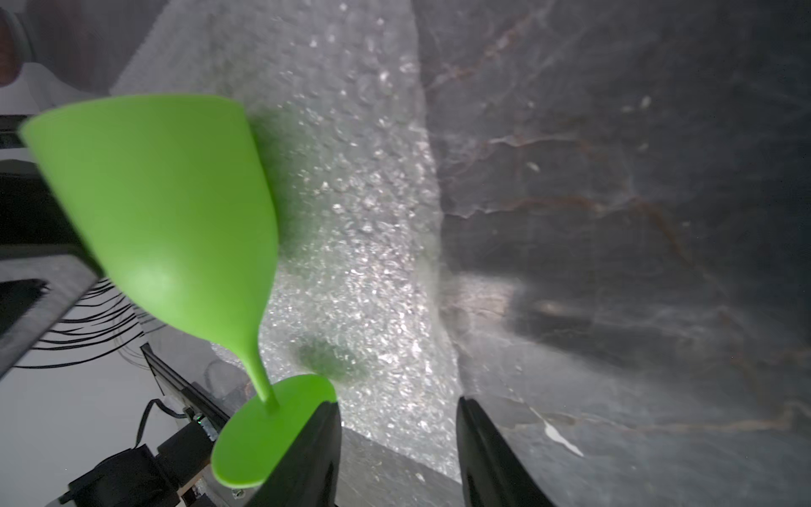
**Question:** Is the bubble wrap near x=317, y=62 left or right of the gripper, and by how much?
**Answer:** 35 millimeters left

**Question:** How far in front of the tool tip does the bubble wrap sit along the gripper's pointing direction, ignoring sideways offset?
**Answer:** roughly 78 millimeters

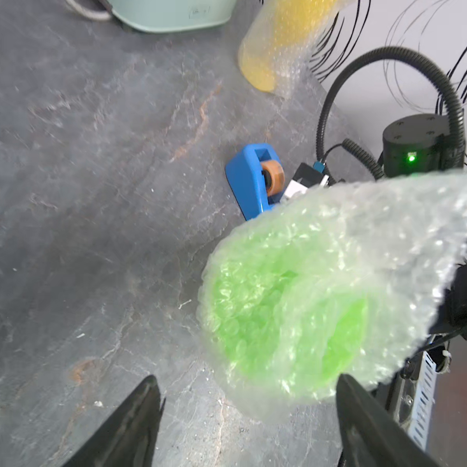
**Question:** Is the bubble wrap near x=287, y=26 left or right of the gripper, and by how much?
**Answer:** 57 millimeters right

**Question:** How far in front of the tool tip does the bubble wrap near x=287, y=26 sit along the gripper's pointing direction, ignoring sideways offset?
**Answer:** roughly 395 millimeters

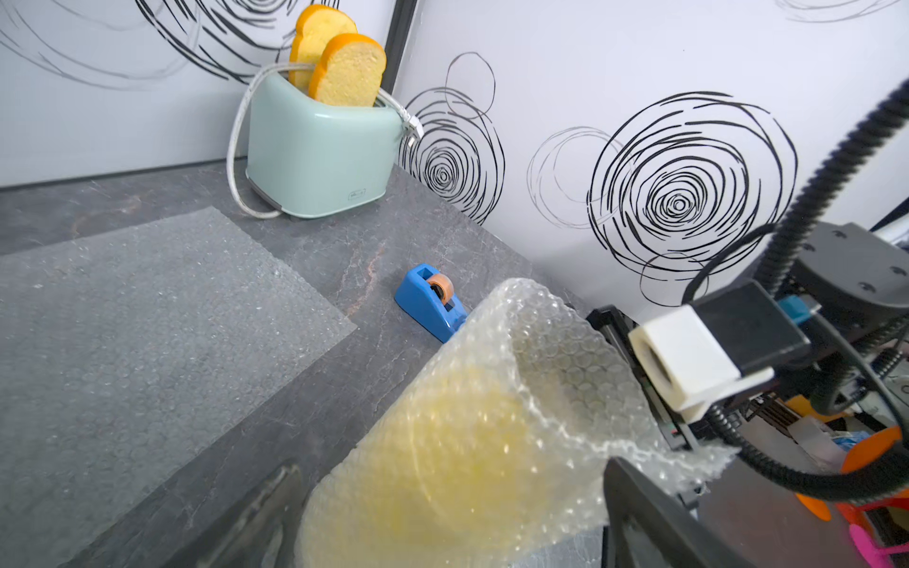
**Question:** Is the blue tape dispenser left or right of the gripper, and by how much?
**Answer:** 35 millimeters left

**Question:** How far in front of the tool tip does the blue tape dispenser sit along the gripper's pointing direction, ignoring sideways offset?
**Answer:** roughly 310 millimeters

